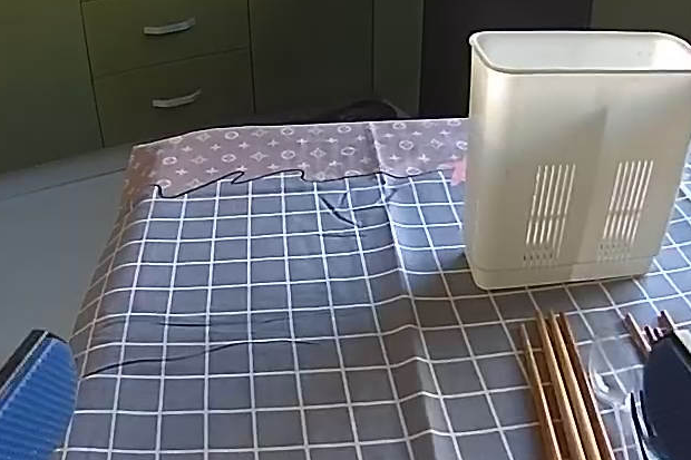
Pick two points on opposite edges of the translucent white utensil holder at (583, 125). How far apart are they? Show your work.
Real size: about 16.5 cm
Edge pixels: (584, 280), (590, 31)
Apparent size = sqrt((590 - 584)^2 + (280 - 31)^2) = 249 px
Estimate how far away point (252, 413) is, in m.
0.352
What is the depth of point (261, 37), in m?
1.988
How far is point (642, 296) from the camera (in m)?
0.430
